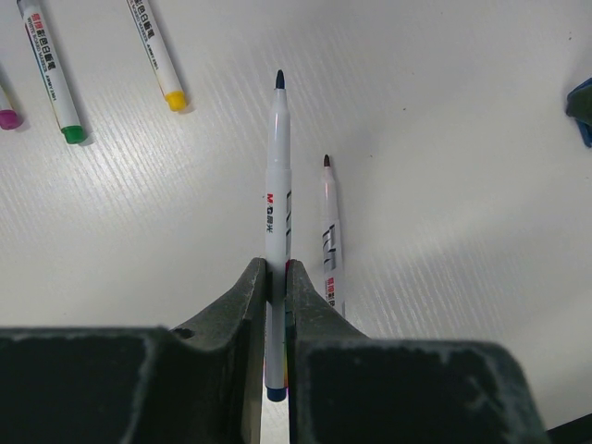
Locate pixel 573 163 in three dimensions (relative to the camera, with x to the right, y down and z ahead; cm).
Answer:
(15.7, -3.4, 20.2)

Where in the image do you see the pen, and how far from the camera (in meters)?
[279,166], 0.128 meters

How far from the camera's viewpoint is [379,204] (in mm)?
204

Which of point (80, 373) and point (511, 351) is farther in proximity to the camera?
point (511, 351)

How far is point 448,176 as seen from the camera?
20.2cm

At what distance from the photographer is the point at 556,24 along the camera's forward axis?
7.67 inches

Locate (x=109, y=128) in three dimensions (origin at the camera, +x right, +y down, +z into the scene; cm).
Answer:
(-10.4, -5.4, 20.1)

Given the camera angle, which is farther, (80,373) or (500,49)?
(500,49)

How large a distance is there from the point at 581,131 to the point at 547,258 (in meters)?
0.073

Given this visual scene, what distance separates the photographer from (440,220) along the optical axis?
205mm

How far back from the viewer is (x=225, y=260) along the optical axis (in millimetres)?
207

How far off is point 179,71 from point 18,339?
19.4 centimetres

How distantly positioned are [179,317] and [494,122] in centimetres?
21.0

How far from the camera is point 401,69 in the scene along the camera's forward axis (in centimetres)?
19.8

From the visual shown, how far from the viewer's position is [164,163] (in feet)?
0.665

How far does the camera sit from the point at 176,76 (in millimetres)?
195

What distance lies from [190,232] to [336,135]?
0.099 meters
